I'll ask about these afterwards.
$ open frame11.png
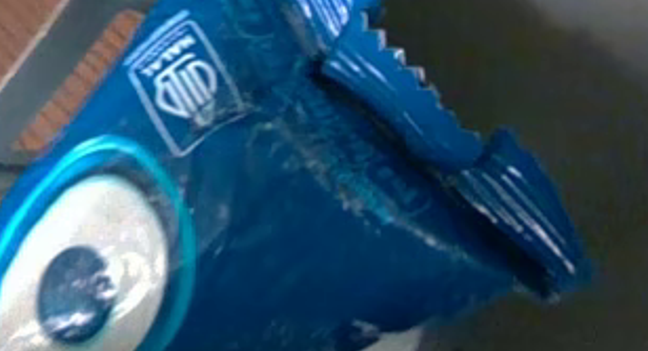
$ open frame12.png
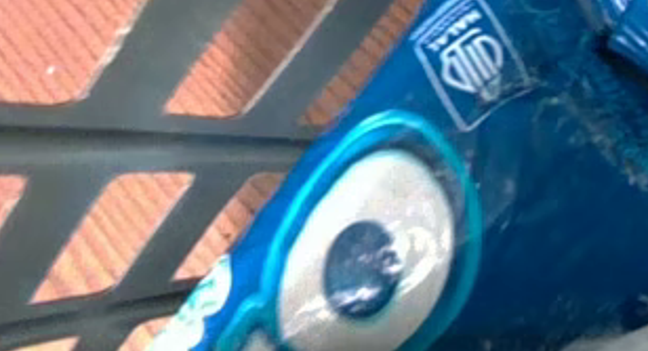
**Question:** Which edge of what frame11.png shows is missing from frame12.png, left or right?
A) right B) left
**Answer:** A) right

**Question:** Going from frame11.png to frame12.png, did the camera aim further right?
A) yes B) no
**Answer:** B) no

